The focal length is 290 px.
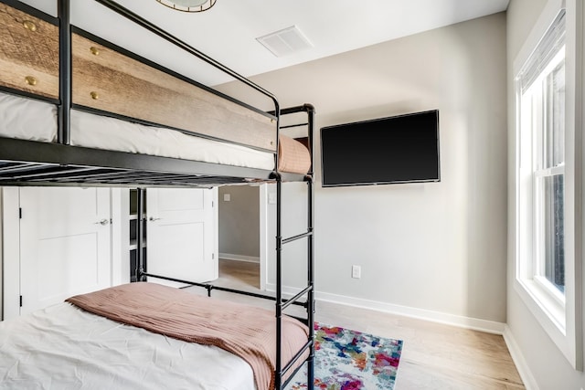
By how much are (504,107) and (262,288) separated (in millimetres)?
2938

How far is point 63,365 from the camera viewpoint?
108 cm

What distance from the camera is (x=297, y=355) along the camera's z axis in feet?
4.68

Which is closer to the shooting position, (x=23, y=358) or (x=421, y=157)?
(x=23, y=358)

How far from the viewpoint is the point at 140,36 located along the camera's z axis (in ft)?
8.99

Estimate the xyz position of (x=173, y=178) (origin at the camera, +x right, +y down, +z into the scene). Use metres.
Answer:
(-0.58, -0.08, 1.40)

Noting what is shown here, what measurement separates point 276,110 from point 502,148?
197 centimetres

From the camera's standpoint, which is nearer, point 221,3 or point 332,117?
point 221,3

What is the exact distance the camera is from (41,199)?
96.6 inches

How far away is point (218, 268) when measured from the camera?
175 inches

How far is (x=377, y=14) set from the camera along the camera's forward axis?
2346 mm

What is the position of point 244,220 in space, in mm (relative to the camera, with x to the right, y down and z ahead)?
(-857, 457, 5164)

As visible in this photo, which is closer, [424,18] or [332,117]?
[424,18]

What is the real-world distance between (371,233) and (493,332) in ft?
4.03

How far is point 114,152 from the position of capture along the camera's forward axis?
74cm

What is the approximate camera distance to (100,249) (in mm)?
2871

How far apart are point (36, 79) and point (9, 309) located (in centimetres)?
267

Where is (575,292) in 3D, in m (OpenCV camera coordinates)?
(1.04, 0.36, 1.06)

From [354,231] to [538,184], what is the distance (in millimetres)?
1492

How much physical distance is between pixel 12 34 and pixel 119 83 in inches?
8.6

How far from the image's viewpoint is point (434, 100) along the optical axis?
2.56 metres

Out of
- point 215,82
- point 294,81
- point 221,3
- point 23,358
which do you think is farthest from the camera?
point 215,82

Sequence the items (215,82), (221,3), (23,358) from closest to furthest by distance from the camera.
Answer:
1. (23,358)
2. (221,3)
3. (215,82)
